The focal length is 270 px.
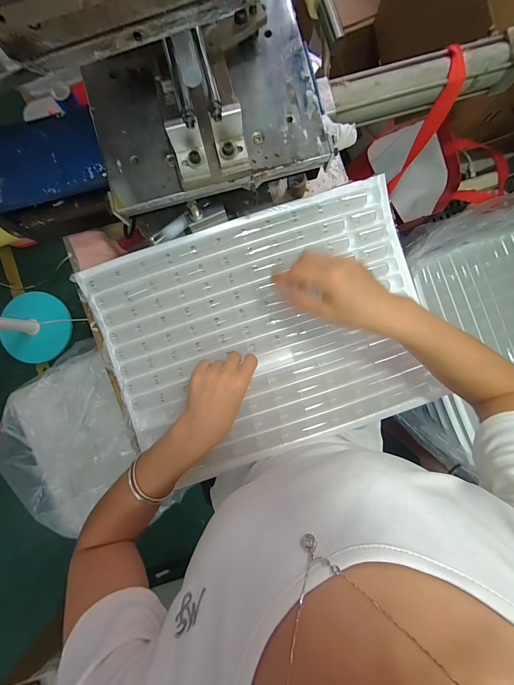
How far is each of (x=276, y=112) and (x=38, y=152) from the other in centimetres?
28.9

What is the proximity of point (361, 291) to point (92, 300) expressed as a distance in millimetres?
363

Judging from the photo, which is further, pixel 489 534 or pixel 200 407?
pixel 200 407

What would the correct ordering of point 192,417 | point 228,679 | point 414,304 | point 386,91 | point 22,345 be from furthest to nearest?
1. point 22,345
2. point 386,91
3. point 192,417
4. point 414,304
5. point 228,679

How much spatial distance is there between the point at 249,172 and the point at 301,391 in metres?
0.287

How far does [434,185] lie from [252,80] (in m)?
0.551

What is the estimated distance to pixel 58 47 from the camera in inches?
7.68

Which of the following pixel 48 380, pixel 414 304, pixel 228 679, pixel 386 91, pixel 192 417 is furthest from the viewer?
pixel 48 380

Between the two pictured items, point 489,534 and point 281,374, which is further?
point 281,374

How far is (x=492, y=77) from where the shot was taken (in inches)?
14.30

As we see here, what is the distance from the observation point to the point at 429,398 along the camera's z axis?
15.69 inches

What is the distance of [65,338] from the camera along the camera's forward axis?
1.094 m

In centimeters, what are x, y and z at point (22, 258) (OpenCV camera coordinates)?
(-93.2, -33.3, 107.8)

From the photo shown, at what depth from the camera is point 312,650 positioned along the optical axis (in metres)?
0.137

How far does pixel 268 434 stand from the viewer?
39.9 centimetres

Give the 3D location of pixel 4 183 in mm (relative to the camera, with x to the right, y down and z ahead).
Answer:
(-301, -190, 323)

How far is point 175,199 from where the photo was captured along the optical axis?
1.019 feet

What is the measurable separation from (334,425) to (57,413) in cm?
71.8

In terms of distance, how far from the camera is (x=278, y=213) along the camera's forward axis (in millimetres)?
388

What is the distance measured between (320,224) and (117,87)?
0.289 m

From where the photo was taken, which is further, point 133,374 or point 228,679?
point 133,374

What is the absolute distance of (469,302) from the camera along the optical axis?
0.576 metres

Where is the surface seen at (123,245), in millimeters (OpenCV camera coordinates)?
(-248, -181, 504)
